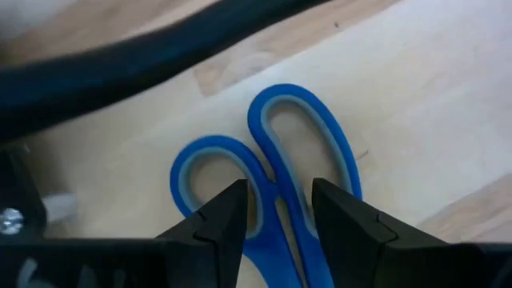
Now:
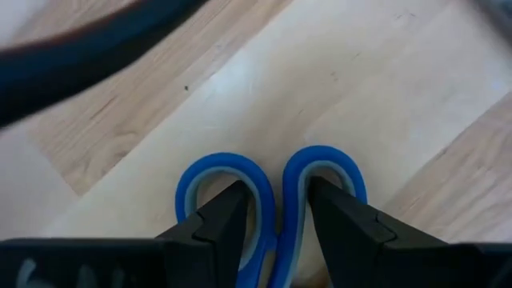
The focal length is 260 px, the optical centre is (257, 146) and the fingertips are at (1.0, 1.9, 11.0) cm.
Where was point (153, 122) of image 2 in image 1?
[300, 46]
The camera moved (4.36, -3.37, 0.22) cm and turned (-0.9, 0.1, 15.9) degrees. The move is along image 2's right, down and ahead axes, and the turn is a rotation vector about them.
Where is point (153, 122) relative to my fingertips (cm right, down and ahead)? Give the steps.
Same point in image 1: (300, 46)
Lens distortion: small
Without the rotation = (300, 46) rotated by (0.9, -0.1, -15.9) degrees = (270, 33)
Shift in x = 270 − 153 = 117 px
Pixels from centre = 270 − 257 = 13 px
Depth = (focal length × move right − pixels from centre × move ahead) ÷ shift = (260 × 4.36 − 13 × 0.22) ÷ 117 = (1133.6 − 2.86) ÷ 117 = 1130.74 ÷ 117 = 9.7 cm
Right of the camera = (x − centre x) × depth ÷ focal length = (153 − 257) × 9.7 ÷ 260 = -3.9 cm
Down from the camera = (y − centre y) × depth ÷ focal length = (122 − 146) × 9.7 ÷ 260 = -0.9 cm
From the fingertips = (right, down, depth) − fingertips = (-3.9, -0.9, 9.7) − (1.0, 1.9, 11.0) = (-4.9, -2.8, -1.3) cm
Would the fingertips close on that exact spot? no
